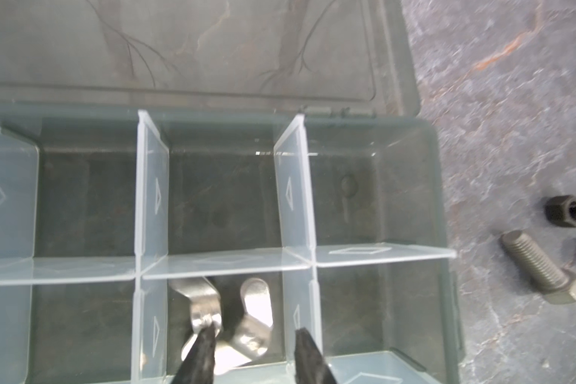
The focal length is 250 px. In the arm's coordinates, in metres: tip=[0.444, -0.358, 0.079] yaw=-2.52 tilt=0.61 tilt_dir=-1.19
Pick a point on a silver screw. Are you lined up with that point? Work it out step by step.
Silver screw: at (544, 272)
Where the gripper would land, going straight down: (237, 300)
Offset right in the image ≈ 0.218 m
Offset up in the image ≈ 0.009 m
Image right, in the arm's axes = (cos(yaw), sin(yaw)) = (cos(-2.52), sin(-2.52)) = (-0.813, -0.582)
Image up, in the arm's axes = (-sin(yaw), cos(yaw)) = (0.582, -0.813)
Move = offset right * image right + offset up * image up = 0.218 * (-0.813, -0.582) + 0.009 * (0.582, -0.813) = (-0.172, -0.134) m
Target = tip + move = (0.444, -0.358) + (-0.172, -0.134) = (0.272, -0.492) m
Distance to move = sqrt((-0.172)^2 + (-0.134)^2) = 0.218 m
Lined up (within 0.02 m)? 0.218 >= 0.02, so no
